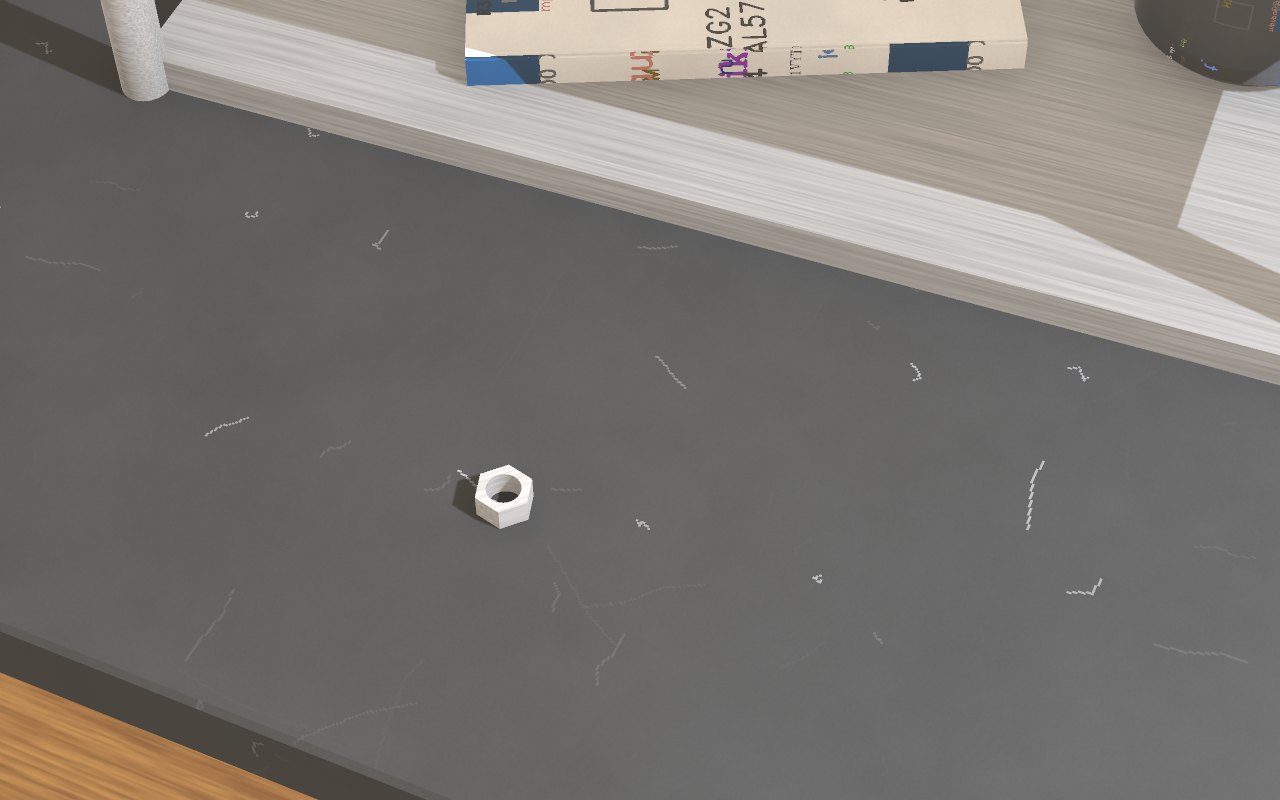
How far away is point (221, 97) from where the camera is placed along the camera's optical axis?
858mm

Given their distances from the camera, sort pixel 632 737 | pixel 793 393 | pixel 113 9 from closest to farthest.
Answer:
pixel 632 737 → pixel 793 393 → pixel 113 9

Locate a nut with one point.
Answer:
[501, 484]

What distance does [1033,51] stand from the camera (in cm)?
85.1

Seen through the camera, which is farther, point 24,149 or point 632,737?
point 24,149

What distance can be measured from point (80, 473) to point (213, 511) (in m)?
0.046

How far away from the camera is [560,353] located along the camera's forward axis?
0.783m

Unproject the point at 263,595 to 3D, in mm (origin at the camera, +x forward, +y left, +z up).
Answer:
(724, 112, -58)

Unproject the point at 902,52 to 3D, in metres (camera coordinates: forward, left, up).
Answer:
(0.839, -0.090, 0.120)

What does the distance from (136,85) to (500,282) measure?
15.8 centimetres

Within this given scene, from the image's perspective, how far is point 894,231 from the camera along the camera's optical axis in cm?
79.7

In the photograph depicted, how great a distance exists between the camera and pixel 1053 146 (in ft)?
2.693

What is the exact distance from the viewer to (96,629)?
2.354 feet

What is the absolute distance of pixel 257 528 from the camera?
2.428 ft

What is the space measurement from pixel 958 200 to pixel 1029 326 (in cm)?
5.0

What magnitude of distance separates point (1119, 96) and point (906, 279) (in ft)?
0.354

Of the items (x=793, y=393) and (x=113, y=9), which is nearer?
(x=793, y=393)

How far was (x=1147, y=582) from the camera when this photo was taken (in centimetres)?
72.2
